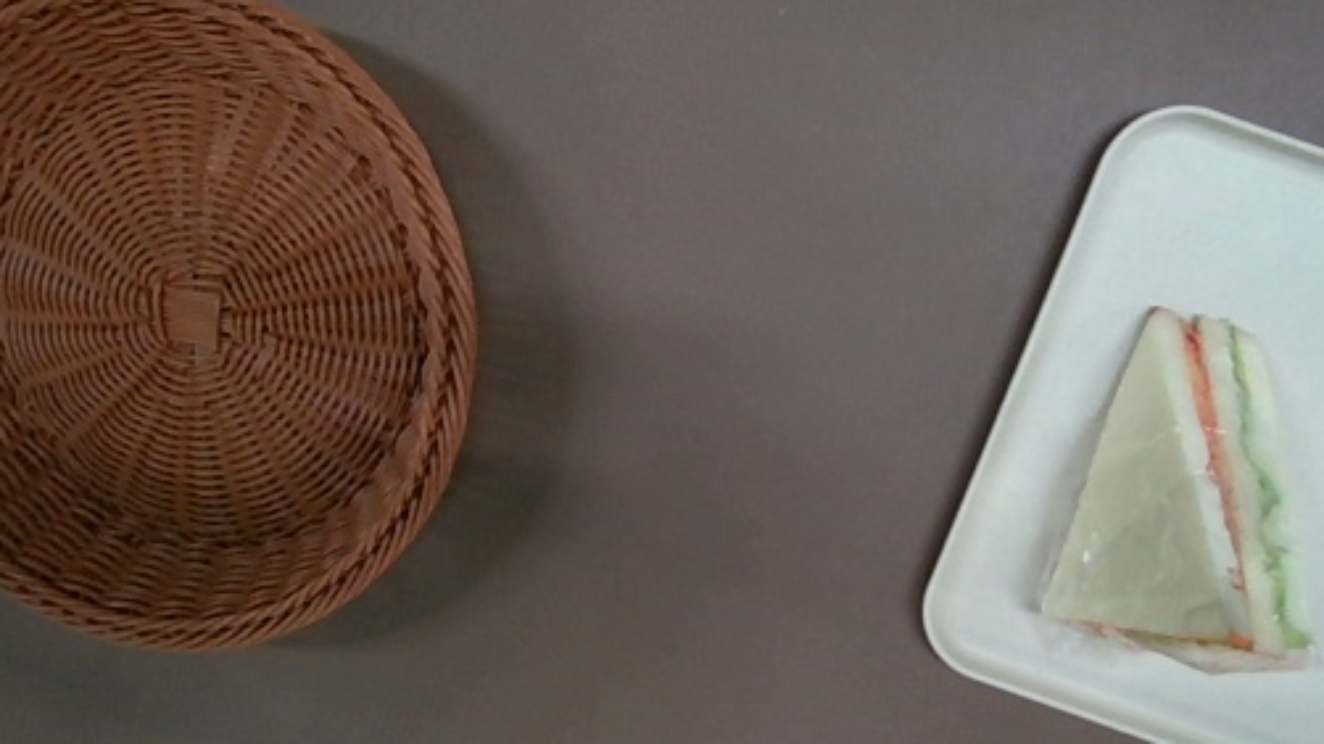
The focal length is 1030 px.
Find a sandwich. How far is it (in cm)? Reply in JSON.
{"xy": [1193, 502], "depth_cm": 38.7}
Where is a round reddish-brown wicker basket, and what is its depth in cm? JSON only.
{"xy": [146, 307], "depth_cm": 47.2}
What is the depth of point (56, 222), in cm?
47.0
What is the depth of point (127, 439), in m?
0.483
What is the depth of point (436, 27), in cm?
45.5
